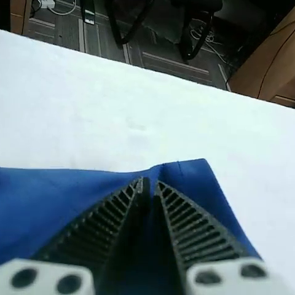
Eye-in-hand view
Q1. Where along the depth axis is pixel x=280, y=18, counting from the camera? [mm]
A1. 1553 mm.

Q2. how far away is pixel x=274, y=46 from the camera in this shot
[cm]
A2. 144.8 cm.

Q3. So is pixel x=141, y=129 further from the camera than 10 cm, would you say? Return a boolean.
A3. True

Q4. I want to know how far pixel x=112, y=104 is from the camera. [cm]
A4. 22.3 cm.

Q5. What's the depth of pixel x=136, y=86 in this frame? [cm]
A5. 24.7 cm.

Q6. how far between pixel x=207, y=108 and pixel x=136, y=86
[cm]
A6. 7.5 cm.

